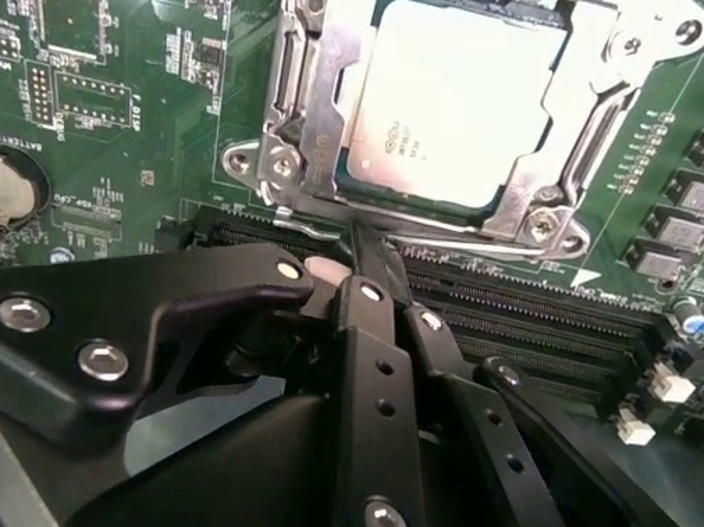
Need to know the nearer one: the spot at (216, 256) or the spot at (142, 71). Use a full sentence.
Depth-wise, of the spot at (216, 256) and the spot at (142, 71), the nearer is the spot at (216, 256).

depth of the spot at (16, 34)
Use a full sentence.
The distance between the lens and the spot at (16, 34) is 0.137 metres.

Looking at this photo, is the spot at (452, 139) farther from the camera than the spot at (107, 474)?
yes

Camera-to-spot at (550, 104) range? Use a full sentence.
The camera sees the spot at (550, 104) at a depth of 0.131 metres.

Find the depth of the spot at (309, 29). Use a full sentence.
From where the picture was taken, the spot at (309, 29) is about 0.127 metres away.

Distance between the spot at (16, 34) and the spot at (107, 474) please
Use a full sentence.
The spot at (107, 474) lies at a distance from the spot at (16, 34) of about 0.123 metres.

